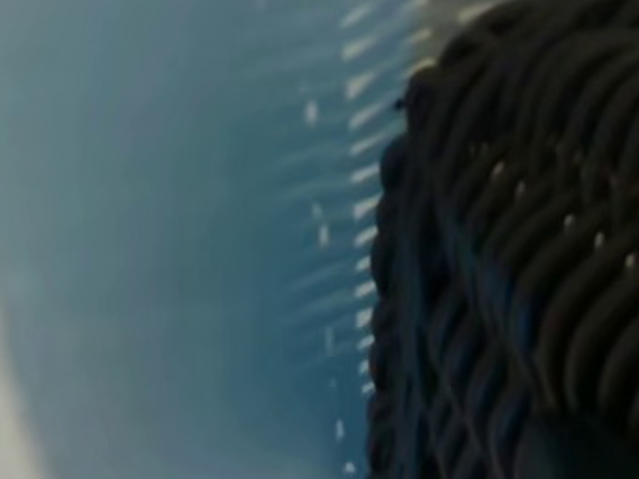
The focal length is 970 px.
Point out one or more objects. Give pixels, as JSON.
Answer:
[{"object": "woven wall", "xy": [585, 344]}]

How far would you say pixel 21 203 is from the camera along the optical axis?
141 millimetres

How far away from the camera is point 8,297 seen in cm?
14.8

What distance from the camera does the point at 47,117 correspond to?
13.6cm

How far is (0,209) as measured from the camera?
0.139 meters

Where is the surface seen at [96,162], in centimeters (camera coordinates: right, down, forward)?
(-3.4, -1.2, 14.4)

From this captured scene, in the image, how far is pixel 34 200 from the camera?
142mm

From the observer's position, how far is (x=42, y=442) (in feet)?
0.552

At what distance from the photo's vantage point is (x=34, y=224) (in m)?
0.144

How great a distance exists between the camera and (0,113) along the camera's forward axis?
0.430 feet

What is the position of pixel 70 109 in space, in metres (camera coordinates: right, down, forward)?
(-0.036, -0.019, 0.137)
